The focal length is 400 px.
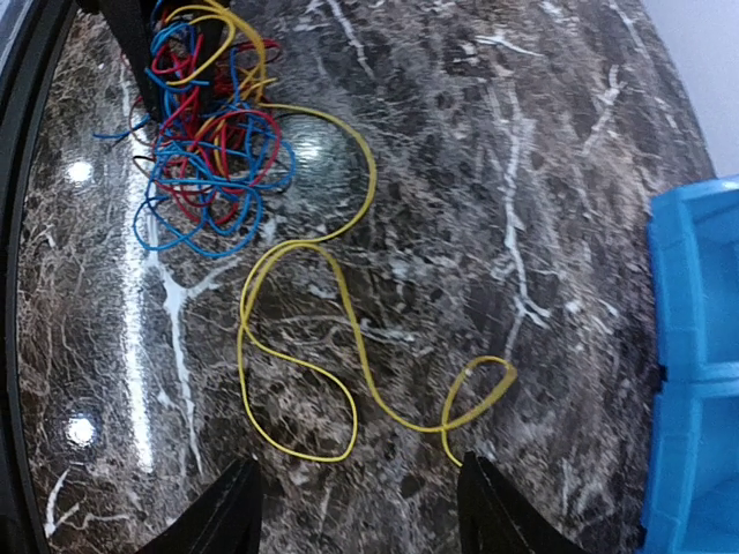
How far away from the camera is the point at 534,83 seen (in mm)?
292

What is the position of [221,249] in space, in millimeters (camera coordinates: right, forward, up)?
(-78, 217, 16)

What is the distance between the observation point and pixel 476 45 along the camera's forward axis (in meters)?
0.29

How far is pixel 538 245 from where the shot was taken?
0.861 ft

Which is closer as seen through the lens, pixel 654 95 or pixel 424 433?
pixel 424 433

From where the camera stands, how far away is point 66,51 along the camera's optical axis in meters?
0.21

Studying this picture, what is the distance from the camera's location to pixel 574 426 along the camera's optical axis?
246mm

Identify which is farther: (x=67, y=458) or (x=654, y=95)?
(x=654, y=95)

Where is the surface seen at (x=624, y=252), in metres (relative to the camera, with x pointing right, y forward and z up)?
(0.224, 0.283, 0.022)

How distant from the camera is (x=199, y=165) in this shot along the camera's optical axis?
21.0cm

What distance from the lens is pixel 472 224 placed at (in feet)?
0.83

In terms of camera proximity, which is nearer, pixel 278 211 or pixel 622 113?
pixel 278 211

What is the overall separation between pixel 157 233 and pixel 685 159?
0.52 meters

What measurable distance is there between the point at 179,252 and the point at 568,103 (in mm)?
335

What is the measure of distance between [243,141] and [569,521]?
35.5 centimetres

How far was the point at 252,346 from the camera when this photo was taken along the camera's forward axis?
8.33 inches

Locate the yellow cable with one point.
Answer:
(359, 336)

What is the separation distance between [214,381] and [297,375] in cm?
4.7
